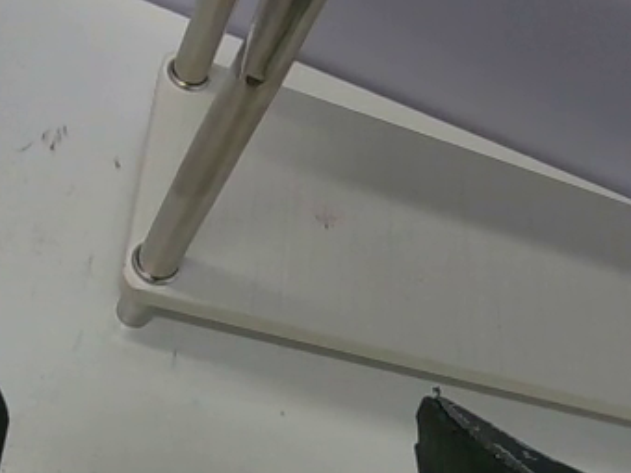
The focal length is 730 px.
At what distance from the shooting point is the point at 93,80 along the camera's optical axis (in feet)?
1.86

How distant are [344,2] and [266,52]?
35.8 centimetres

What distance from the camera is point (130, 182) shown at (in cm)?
53.4

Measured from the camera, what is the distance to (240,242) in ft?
1.53

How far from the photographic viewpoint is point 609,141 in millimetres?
723

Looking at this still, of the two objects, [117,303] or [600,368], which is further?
[600,368]

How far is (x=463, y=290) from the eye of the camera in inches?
20.81

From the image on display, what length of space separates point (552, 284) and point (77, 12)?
1.422 feet

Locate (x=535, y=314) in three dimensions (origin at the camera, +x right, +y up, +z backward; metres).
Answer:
(0.160, -0.058, -0.547)

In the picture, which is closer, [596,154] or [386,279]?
[386,279]

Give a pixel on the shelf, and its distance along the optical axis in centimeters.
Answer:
[444,273], 52.9 centimeters

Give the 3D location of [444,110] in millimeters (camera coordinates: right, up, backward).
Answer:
(117, 115, -708)

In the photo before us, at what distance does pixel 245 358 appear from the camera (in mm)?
499

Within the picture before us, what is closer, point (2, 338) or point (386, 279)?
point (2, 338)

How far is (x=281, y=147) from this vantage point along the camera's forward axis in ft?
1.72

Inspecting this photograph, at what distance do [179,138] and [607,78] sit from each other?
1.270 ft

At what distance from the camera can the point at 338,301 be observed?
0.48 m

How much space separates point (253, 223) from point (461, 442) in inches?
14.44
